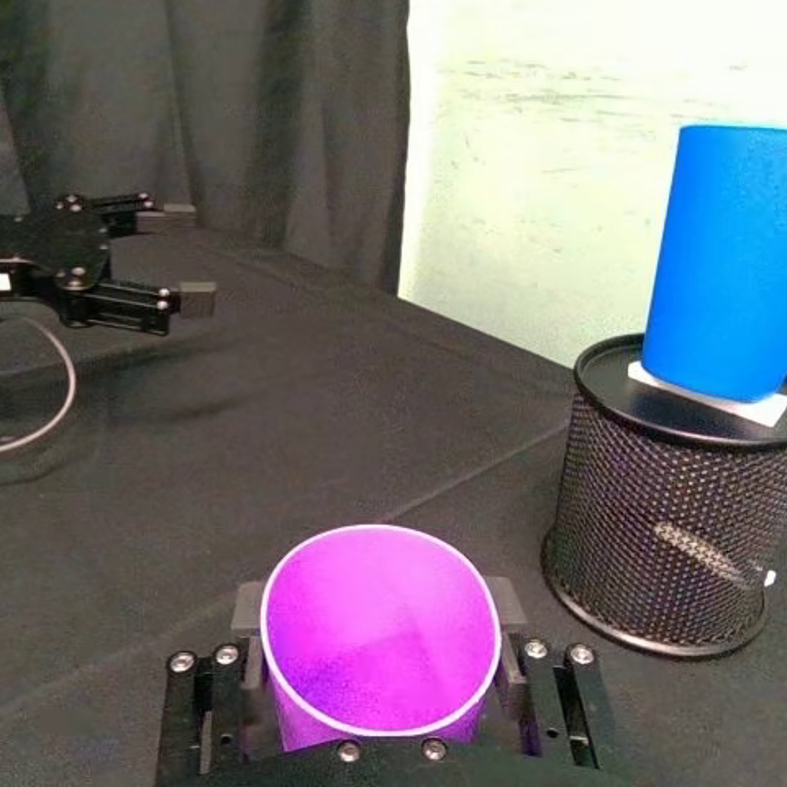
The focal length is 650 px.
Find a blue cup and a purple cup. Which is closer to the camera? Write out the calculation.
Blue cup: at (746, 264), depth ≈ 19.4 cm
Purple cup: at (376, 648), depth ≈ 17.1 cm
Depths: 17.1 < 19.4
Answer: purple cup
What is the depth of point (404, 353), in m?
0.498
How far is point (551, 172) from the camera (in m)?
0.759
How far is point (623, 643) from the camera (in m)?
0.247
